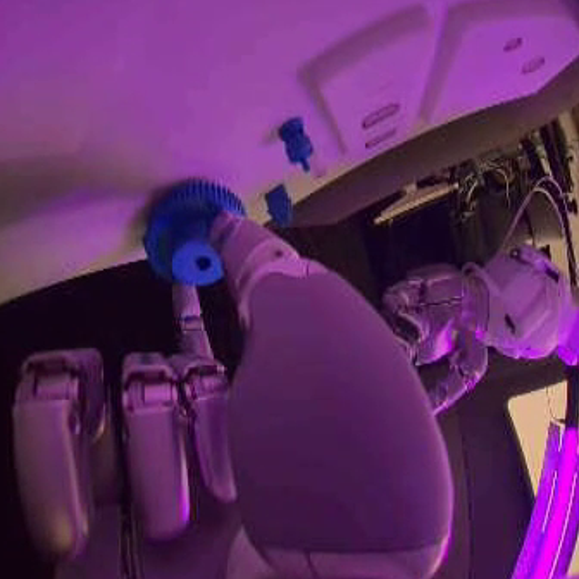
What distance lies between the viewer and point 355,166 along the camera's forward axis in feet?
0.770

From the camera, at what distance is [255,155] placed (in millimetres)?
128

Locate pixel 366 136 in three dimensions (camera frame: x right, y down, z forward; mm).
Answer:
(53, -82, 144)

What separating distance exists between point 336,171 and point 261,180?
0.325ft

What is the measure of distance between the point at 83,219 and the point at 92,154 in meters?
0.041

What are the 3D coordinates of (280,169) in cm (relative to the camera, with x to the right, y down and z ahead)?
(-0.5, -7.0, 16.4)

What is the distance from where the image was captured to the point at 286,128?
111 mm

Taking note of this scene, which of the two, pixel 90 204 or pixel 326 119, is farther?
pixel 326 119

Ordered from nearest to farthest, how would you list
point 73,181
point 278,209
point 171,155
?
1. point 73,181
2. point 171,155
3. point 278,209

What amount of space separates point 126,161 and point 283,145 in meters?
0.088

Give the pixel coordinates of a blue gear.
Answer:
(193, 231)

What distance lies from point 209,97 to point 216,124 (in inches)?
0.65

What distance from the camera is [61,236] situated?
0.077m

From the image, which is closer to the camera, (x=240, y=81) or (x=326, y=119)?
(x=240, y=81)

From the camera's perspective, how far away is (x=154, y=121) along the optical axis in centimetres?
6.5

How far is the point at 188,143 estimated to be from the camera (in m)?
0.088

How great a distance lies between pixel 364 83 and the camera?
8.9 centimetres

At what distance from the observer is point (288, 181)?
7.73 inches
